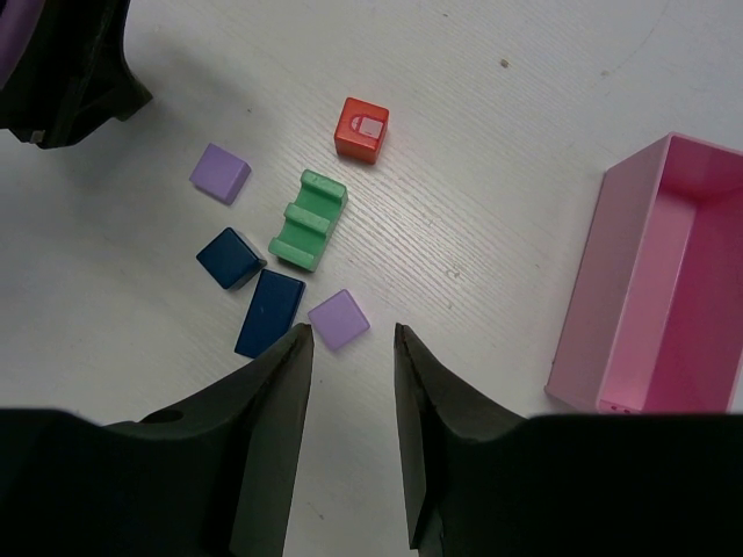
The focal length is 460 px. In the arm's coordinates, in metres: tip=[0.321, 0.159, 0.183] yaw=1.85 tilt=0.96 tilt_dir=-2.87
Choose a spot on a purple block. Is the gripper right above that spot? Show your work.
Purple block: at (339, 319)
Going straight down, the gripper lands at: (359, 328)
Error right in the picture ≈ -0.012 m
Error up in the picture ≈ 0.006 m
Picture right, in the arm's axes = (cos(yaw), sin(yaw)) = (cos(1.85), sin(1.85)) = (-0.276, 0.961)
Picture up, in the arm's axes = (-sin(yaw), cos(yaw)) = (-0.961, -0.276)
Move = error right × picture right + error up × picture up = -0.012 × (-0.276, 0.961) + 0.006 × (-0.961, -0.276) = (-0.002, -0.013) m
New position = tip + move = (0.321, 0.159) + (-0.002, -0.013) = (0.319, 0.146) m
Distance to move = √((-0.002)² + (-0.013)²) = 0.013 m
Lined up (within 0.02 m)? 0.013 < 0.02, so yes
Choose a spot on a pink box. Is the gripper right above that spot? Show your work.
Pink box: at (651, 341)
Going straight down, the gripper lands at: (359, 328)
Error right in the picture ≈ 0.208 m
Error up in the picture ≈ -0.009 m
Picture right, in the arm's axes = (cos(yaw), sin(yaw)) = (cos(1.85), sin(1.85)) = (-0.276, 0.961)
Picture up, in the arm's axes = (-sin(yaw), cos(yaw)) = (-0.961, -0.276)
Move = error right × picture right + error up × picture up = 0.208 × (-0.276, 0.961) + (-0.009) × (-0.961, -0.276) = (-0.049, 0.202) m
New position = tip + move = (0.321, 0.159) + (-0.049, 0.202) = (0.272, 0.361) m
Distance to move = √((-0.049)² + 0.202²) = 0.208 m
Lined up (within 0.02 m)? 0.208 ≥ 0.02, so no
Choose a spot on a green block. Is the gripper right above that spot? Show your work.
Green block: at (314, 215)
Going straight down, the gripper lands at: (359, 328)
Error right in the picture ≈ -0.029 m
Error up in the picture ≈ 0.072 m
Picture right, in the arm's axes = (cos(yaw), sin(yaw)) = (cos(1.85), sin(1.85)) = (-0.276, 0.961)
Picture up, in the arm's axes = (-sin(yaw), cos(yaw)) = (-0.961, -0.276)
Move = error right × picture right + error up × picture up = -0.029 × (-0.276, 0.961) + 0.072 × (-0.961, -0.276) = (-0.061, -0.048) m
New position = tip + move = (0.321, 0.159) + (-0.061, -0.048) = (0.260, 0.111) m
Distance to move = √((-0.061)² + (-0.048)²) = 0.078 m
Lined up (within 0.02 m)? 0.078 ≥ 0.02, so no
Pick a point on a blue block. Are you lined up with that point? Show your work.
Blue block: at (230, 260)
Going straight down, the gripper lands at: (359, 328)
Error right in the picture ≈ -0.083 m
Error up in the picture ≈ 0.042 m
Picture right, in the arm's axes = (cos(yaw), sin(yaw)) = (cos(1.85), sin(1.85)) = (-0.276, 0.961)
Picture up, in the arm's axes = (-sin(yaw), cos(yaw)) = (-0.961, -0.276)
Move = error right × picture right + error up × picture up = -0.083 × (-0.276, 0.961) + 0.042 × (-0.961, -0.276) = (-0.017, -0.091) m
New position = tip + move = (0.321, 0.159) + (-0.017, -0.091) = (0.304, 0.068) m
Distance to move = √((-0.017)² + (-0.091)²) = 0.093 m
Lined up (within 0.02 m)? 0.093 ≥ 0.02, so no
